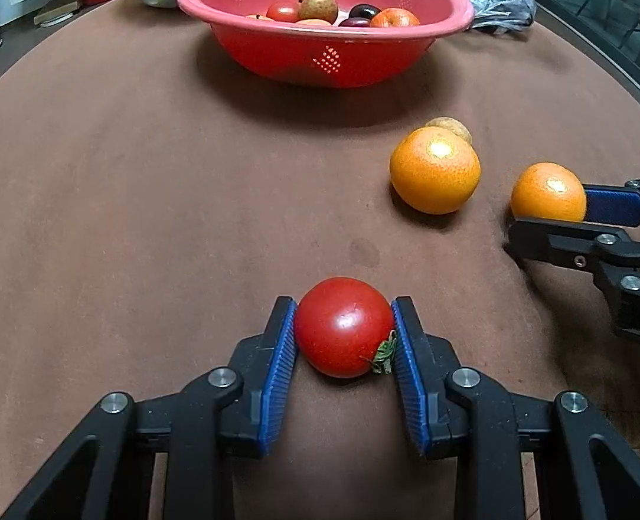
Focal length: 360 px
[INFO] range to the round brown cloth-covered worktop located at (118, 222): 15.1 cm.
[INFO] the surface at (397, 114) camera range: 19.8 cm.
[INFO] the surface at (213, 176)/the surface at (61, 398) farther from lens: The surface at (213, 176).
